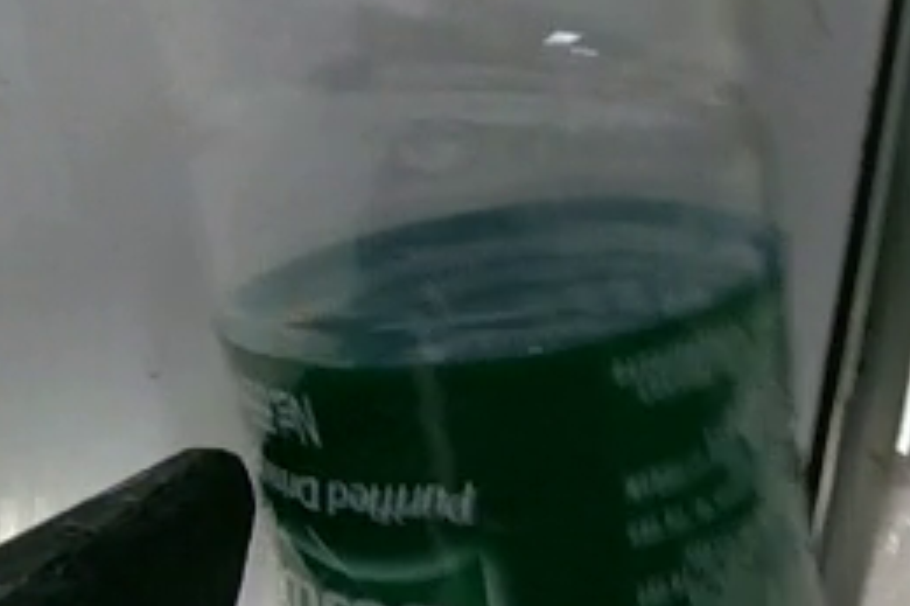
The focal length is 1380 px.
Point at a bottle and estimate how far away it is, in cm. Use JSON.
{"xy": [463, 5], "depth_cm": 17.5}
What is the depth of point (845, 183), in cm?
20.7
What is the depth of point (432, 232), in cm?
14.0
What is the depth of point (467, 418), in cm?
13.0
